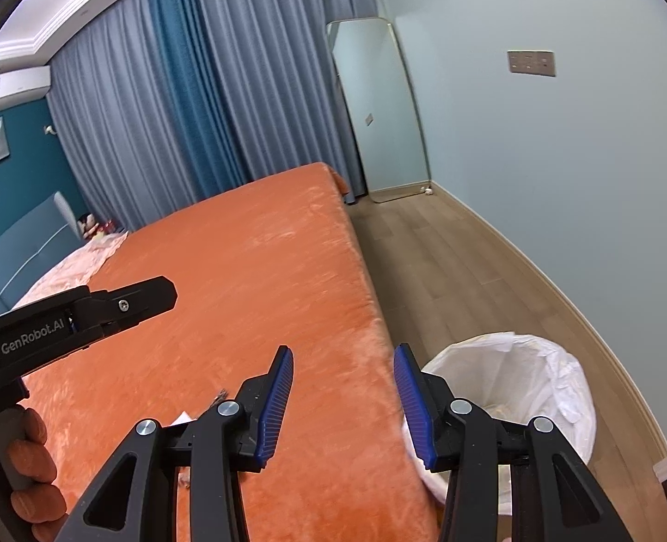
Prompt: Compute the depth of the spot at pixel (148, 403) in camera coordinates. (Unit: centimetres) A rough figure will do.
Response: Around 43 centimetres.

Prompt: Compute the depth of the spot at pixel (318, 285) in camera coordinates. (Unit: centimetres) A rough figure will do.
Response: Maybe 60 centimetres.

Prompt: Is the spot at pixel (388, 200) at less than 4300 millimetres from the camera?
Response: yep

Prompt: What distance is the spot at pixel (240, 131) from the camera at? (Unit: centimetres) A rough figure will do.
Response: About 175 centimetres from the camera.

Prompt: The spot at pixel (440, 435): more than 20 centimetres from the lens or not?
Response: nope

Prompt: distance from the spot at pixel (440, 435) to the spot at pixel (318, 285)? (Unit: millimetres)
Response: My estimate is 537 millimetres.

